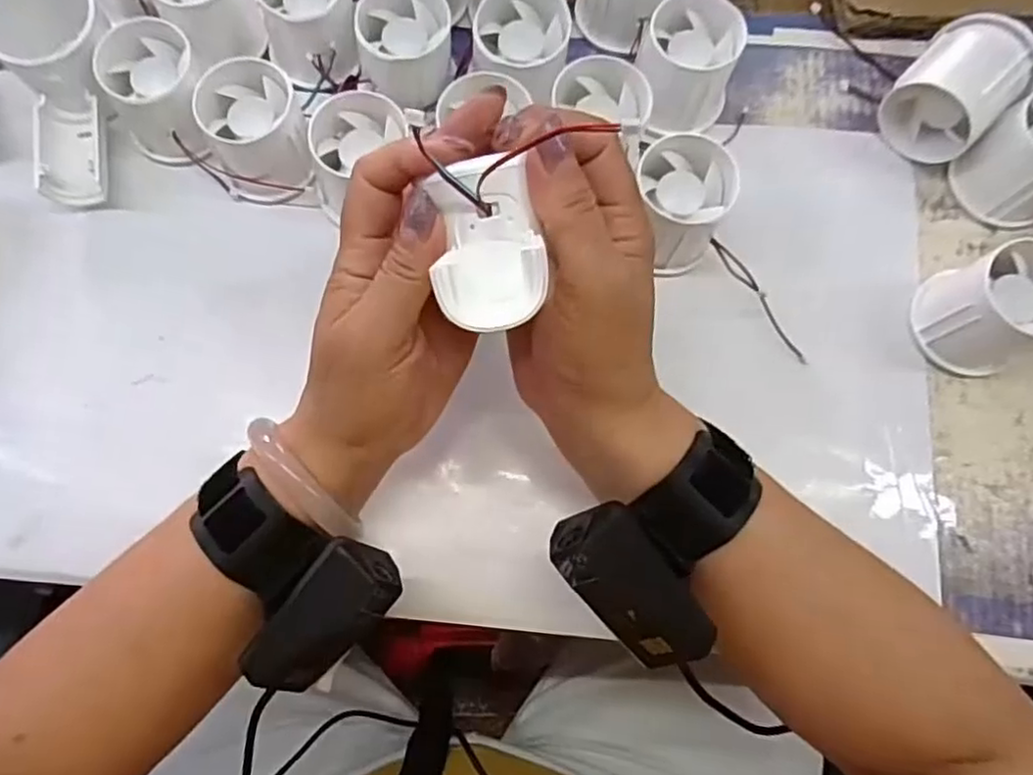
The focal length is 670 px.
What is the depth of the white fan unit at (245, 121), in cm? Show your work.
Opposite edges: (225, 60), (285, 203)
Physical size ≈ 8.5 cm
Size in the image = √((285 − 225)² + (203 − 60)²) = 155 px
Distance = focal length × physical size / size in the image = 670 × 8.5 / 155 = 36.7 cm
